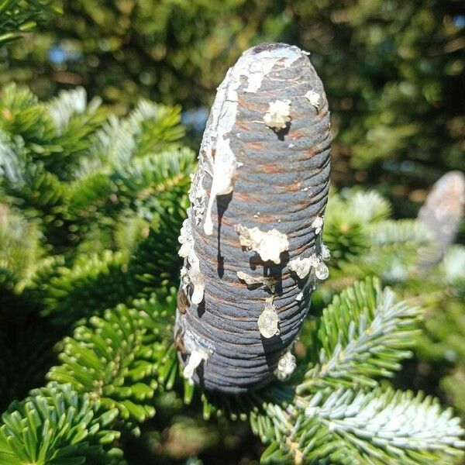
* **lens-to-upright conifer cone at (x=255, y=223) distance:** 8.3 inches
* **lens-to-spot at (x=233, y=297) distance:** 9.0 inches
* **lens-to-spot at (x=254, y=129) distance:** 8.0 inches
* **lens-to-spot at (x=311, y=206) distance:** 8.5 inches
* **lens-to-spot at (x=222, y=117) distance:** 8.1 inches
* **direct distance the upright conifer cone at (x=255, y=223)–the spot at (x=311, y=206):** 0.6 inches
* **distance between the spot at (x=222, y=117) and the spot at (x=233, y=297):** 2.0 inches
